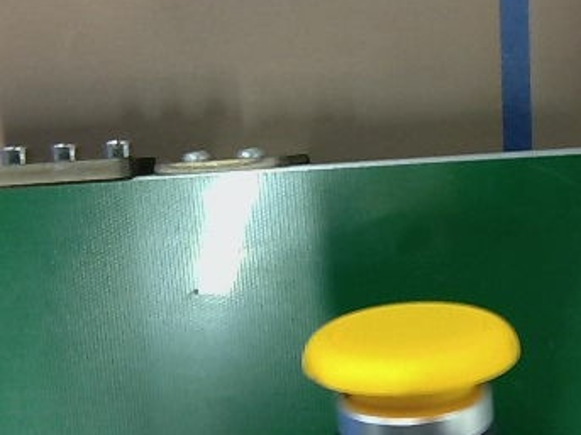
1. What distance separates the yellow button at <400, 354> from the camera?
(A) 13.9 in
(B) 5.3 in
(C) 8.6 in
B
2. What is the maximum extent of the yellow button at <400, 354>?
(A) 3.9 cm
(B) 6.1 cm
A
